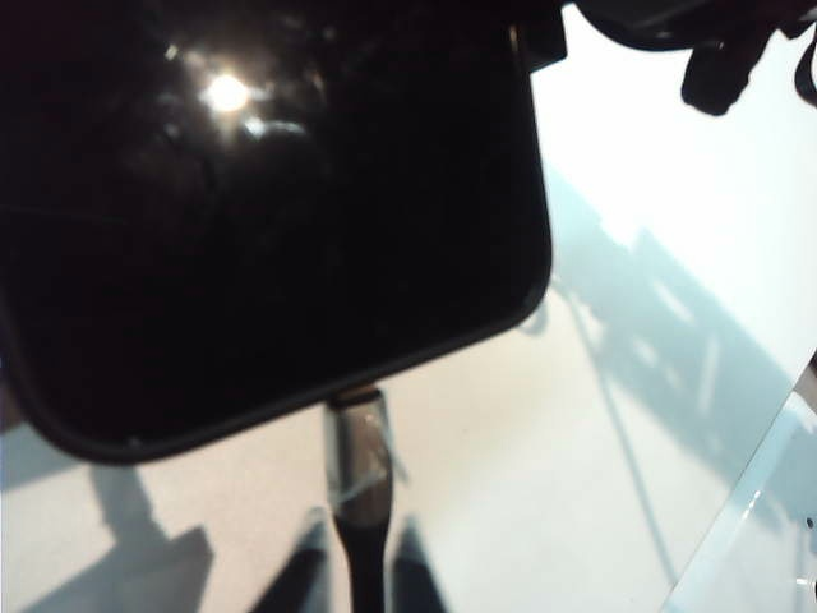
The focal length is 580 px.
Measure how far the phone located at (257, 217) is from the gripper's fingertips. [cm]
Around 5.6 cm to the phone located at (257, 217).
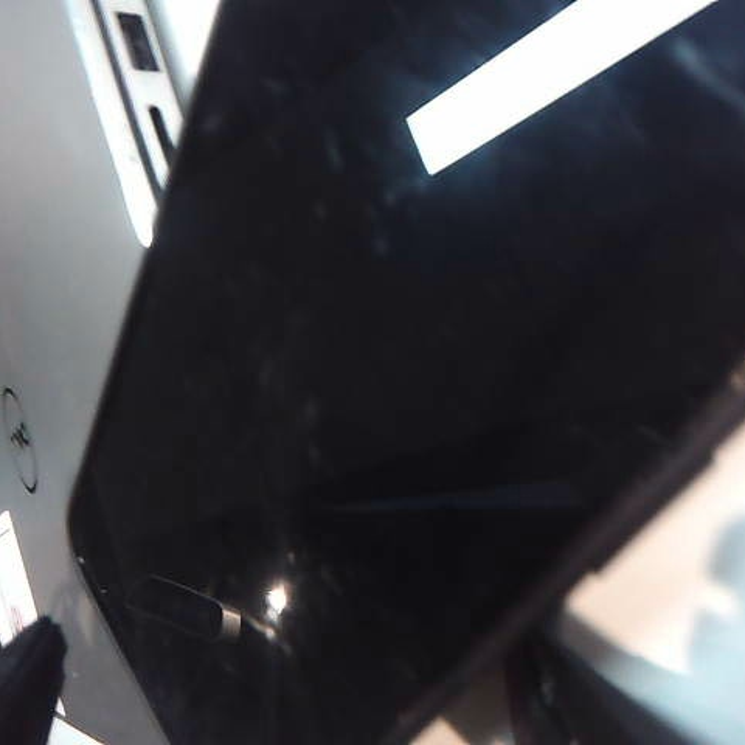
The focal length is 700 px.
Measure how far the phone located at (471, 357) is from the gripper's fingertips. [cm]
Around 4.6 cm to the phone located at (471, 357).
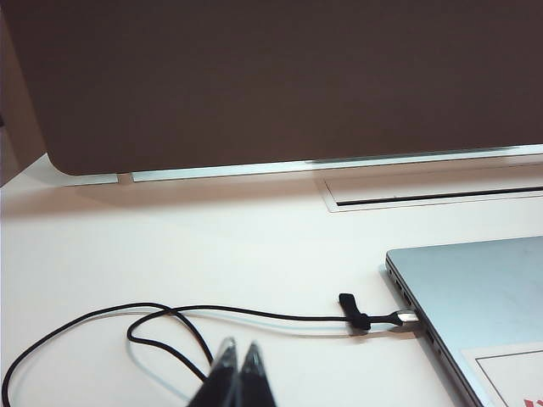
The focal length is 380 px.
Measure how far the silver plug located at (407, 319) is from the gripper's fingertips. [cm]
Around 25.1 cm to the silver plug located at (407, 319).
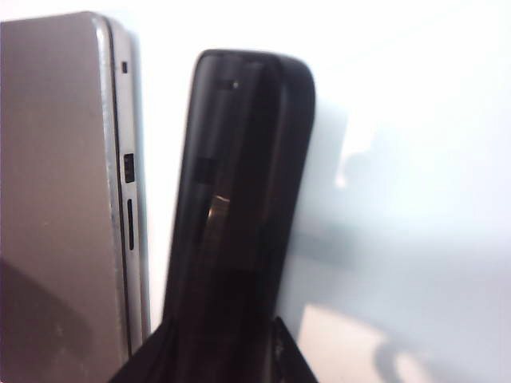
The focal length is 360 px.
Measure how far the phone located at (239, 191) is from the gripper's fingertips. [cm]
Around 4.5 cm to the phone located at (239, 191).
